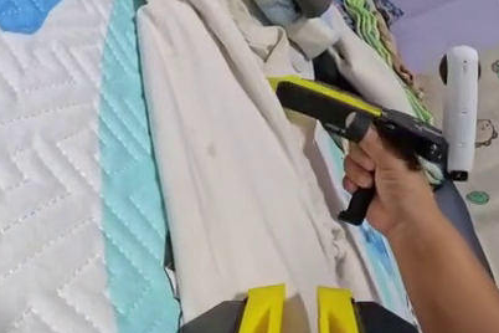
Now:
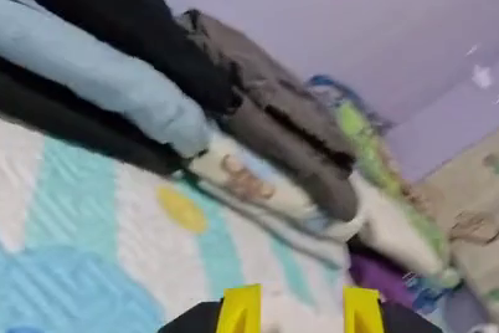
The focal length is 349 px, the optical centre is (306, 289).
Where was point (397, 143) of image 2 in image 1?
[402, 34]
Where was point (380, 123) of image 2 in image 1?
[387, 8]
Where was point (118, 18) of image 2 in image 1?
moved
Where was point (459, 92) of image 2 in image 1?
out of view
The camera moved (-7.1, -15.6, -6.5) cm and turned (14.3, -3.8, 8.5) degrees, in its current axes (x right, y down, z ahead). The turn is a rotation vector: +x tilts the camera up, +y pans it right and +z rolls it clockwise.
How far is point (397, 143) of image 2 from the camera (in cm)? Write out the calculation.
Same point in image 1: (402, 34)
Lens distortion: too large to triangulate
Estimated depth ≈ 170.2 cm
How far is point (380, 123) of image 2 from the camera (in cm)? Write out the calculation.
Same point in image 1: (387, 8)
Lens distortion: too large to triangulate
Estimated depth ≈ 151.9 cm
